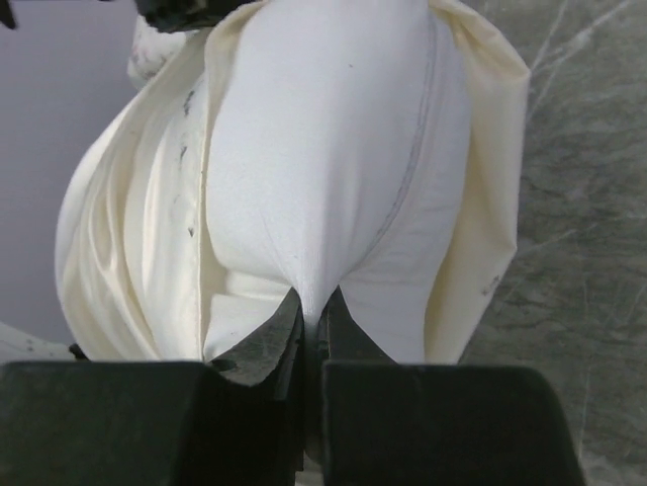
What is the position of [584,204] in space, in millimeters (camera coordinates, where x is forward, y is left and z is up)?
(306, -197, 29)

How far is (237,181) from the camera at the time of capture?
0.16m

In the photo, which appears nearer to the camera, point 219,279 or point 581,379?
point 219,279

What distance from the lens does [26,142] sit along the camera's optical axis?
66.5 centimetres

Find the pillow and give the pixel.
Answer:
(324, 152)

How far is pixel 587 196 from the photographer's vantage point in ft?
1.00

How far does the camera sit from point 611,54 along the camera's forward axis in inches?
12.58

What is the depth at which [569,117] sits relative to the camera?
1.074 ft

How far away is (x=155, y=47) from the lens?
65.7 cm

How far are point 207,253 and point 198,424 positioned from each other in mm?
146

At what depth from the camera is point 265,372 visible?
0.07m

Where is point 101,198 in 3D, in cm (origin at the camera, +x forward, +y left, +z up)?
(26.2, 15.3, 2.8)

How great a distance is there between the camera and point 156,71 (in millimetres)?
694

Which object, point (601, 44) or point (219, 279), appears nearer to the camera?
point (219, 279)

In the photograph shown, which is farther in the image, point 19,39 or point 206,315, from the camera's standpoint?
point 19,39

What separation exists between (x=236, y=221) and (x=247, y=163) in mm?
24

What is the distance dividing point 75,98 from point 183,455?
859 millimetres

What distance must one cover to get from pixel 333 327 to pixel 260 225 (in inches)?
2.50

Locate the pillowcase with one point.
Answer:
(131,233)
